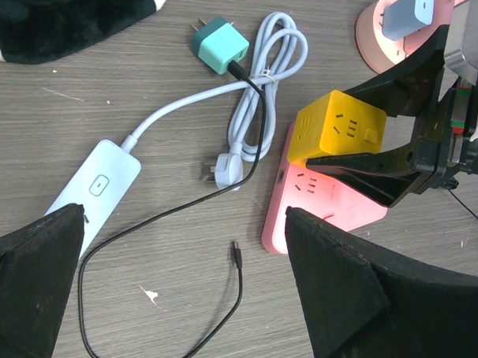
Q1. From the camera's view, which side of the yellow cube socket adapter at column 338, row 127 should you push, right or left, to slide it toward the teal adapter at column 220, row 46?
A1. right

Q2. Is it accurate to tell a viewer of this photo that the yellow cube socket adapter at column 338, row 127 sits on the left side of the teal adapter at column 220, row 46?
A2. no

